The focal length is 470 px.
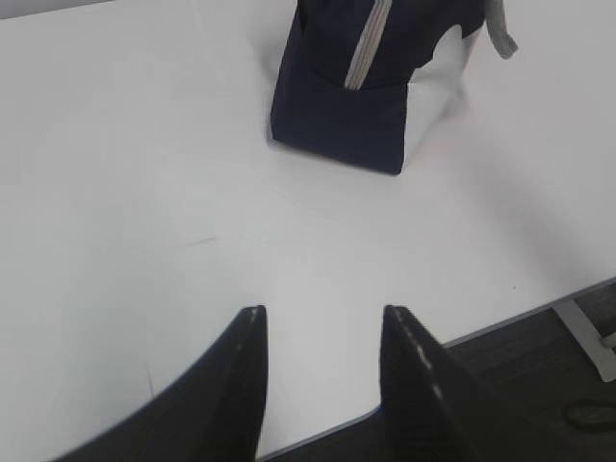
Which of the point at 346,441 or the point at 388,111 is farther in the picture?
the point at 388,111

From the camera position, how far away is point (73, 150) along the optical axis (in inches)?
20.66

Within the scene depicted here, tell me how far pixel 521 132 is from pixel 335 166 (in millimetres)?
220

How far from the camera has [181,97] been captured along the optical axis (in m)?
0.58

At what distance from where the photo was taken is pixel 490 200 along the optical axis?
48.7 centimetres

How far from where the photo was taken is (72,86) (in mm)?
588

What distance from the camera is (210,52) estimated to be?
2.076 feet

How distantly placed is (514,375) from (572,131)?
0.77 metres

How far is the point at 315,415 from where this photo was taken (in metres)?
0.36

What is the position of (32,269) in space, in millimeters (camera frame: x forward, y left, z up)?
(436, 251, -49)

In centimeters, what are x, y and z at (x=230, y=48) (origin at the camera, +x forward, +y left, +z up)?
(63.7, 10.4, 22.4)

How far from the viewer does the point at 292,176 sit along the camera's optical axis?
1.658 ft

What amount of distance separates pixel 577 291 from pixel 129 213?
427 mm

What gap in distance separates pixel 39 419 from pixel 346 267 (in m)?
0.27

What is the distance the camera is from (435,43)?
0.44m

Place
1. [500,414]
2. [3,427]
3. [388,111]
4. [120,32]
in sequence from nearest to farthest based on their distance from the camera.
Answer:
[500,414]
[3,427]
[388,111]
[120,32]

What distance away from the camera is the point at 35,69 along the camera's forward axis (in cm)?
60.6

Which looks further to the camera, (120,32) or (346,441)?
(120,32)

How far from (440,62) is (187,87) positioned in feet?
1.00

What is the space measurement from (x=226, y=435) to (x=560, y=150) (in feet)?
1.80

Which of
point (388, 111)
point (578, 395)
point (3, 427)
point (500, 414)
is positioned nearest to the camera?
point (500, 414)

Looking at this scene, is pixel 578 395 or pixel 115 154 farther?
pixel 578 395

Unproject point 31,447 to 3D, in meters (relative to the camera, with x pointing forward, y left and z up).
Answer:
(0.348, 0.202, -0.169)
